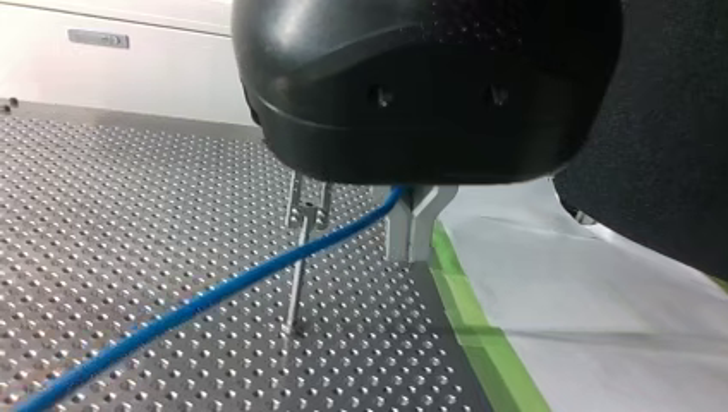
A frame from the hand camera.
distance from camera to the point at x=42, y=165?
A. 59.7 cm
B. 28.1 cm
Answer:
A.
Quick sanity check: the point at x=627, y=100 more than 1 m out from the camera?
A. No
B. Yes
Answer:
A.
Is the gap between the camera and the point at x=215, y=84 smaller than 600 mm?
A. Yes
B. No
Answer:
B.
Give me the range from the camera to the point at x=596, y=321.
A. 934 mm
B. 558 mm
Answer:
B.
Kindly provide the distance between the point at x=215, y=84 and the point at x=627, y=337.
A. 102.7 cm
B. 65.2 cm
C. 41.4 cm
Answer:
A.
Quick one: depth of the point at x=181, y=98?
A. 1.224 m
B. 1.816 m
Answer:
A.
